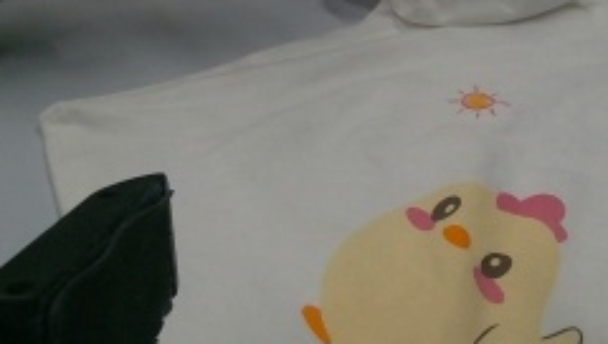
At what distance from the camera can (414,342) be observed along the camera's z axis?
0.171m

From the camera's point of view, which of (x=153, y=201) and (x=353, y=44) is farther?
(x=353, y=44)

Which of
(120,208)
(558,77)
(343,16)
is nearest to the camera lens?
(120,208)

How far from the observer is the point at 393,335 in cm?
17.4

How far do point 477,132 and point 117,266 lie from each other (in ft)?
0.649

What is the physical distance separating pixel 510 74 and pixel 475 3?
8.0 centimetres

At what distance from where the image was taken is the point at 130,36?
0.370 meters

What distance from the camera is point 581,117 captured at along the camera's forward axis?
241mm

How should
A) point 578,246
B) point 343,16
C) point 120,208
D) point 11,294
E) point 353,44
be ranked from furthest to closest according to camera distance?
point 343,16 → point 353,44 → point 578,246 → point 120,208 → point 11,294

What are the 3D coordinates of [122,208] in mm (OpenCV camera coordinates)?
(-27, 6, 86)

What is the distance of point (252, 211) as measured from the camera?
0.225 m

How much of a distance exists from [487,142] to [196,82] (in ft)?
0.524

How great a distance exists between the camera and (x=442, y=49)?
0.981 ft

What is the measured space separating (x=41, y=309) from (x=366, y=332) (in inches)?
5.10

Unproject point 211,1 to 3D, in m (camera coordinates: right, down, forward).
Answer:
(-0.065, -0.122, 0.398)

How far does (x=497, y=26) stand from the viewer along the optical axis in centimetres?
31.0

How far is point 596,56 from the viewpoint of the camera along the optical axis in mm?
276

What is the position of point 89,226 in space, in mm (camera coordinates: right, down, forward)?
(-30, 8, 80)

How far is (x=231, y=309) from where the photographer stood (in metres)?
0.191

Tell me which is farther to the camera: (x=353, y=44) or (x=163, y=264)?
(x=353, y=44)

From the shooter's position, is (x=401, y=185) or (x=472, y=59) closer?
(x=401, y=185)

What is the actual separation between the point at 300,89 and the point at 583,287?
16.7 centimetres

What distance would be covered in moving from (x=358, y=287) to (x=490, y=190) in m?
0.069
